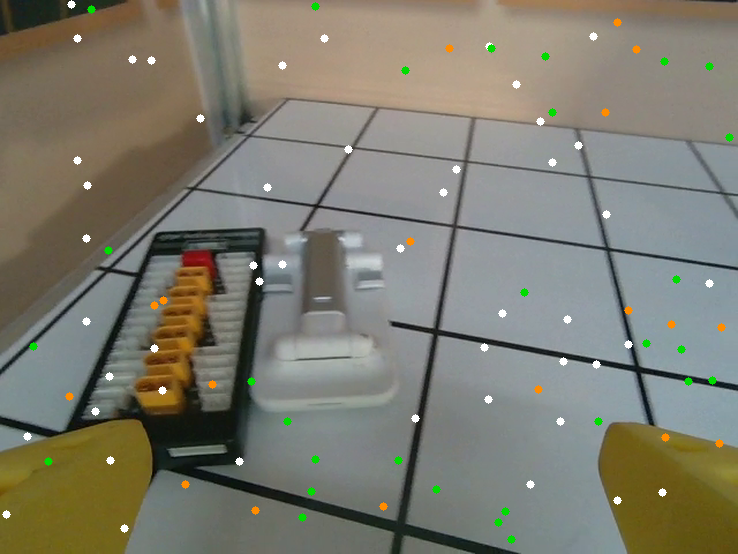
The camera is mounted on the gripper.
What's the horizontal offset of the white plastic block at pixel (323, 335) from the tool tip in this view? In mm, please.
22 left
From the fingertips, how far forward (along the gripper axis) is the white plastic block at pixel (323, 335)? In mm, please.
109
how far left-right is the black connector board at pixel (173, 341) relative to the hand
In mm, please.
89 left
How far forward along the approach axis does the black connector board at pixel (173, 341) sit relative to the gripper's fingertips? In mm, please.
101
